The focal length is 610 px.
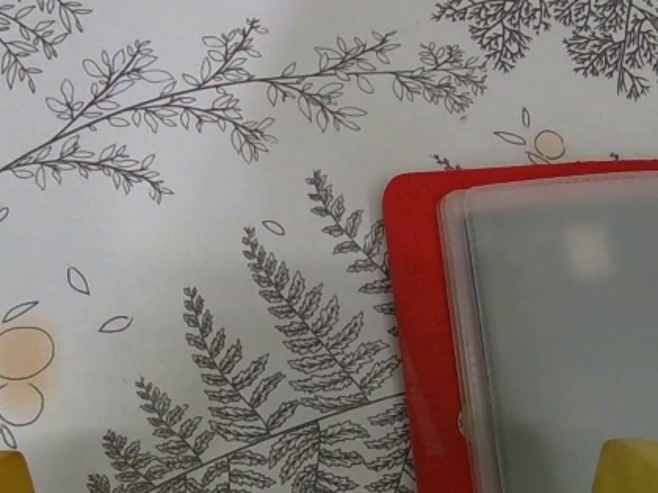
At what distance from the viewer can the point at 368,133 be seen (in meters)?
0.141

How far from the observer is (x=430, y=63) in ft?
0.482

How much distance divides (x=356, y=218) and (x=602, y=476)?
0.069 meters

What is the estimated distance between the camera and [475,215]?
0.135 metres

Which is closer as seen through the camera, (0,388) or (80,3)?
(0,388)

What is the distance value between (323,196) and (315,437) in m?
0.052

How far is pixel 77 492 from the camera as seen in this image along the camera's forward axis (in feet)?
0.384

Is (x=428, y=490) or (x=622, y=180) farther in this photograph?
(x=622, y=180)

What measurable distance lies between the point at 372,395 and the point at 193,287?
0.044 meters

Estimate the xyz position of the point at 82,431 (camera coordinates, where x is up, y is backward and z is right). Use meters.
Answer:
(-0.037, -0.120, -0.050)

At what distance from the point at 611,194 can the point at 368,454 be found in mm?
82

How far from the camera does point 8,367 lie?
0.395ft

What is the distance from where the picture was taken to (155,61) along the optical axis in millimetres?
139

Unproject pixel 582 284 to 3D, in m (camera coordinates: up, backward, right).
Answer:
(-0.009, -0.139, 0.057)

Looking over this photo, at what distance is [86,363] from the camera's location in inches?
4.82

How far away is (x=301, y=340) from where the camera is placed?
0.423ft

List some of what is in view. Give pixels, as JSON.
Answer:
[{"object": "pale clear pocket", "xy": [610, 377]}]
